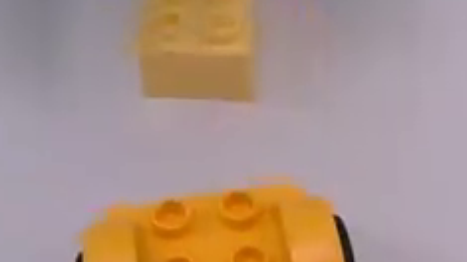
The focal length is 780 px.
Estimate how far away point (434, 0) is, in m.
0.27
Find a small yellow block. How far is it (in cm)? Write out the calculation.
Position in the image: (199, 16)
Edge pixels: (140, 37), (253, 37)
Span in pixels = 253 - 140 = 113 px
Actual span ≈ 3.3 cm
Depth = focal length * actual span / span in pixels = 780 * 3.3 / 113 = 22.8 cm
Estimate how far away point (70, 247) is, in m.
0.21
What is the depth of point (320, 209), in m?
0.17
